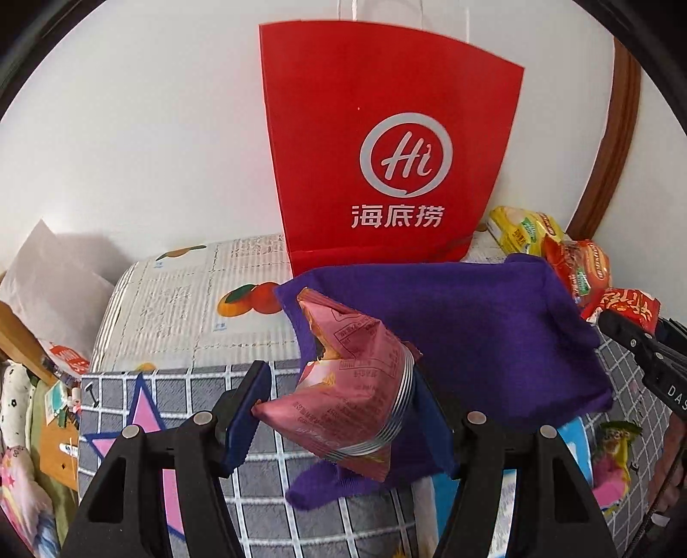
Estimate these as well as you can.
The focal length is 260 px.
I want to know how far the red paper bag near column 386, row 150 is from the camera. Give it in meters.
0.190 m.

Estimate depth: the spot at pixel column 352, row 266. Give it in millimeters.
Approximately 275 mm.

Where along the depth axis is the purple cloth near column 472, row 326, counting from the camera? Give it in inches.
Around 10.5 in.

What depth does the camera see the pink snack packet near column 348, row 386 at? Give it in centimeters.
That's 9.1 cm.

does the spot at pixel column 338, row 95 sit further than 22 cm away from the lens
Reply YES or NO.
NO.

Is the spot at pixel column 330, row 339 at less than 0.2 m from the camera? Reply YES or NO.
YES.

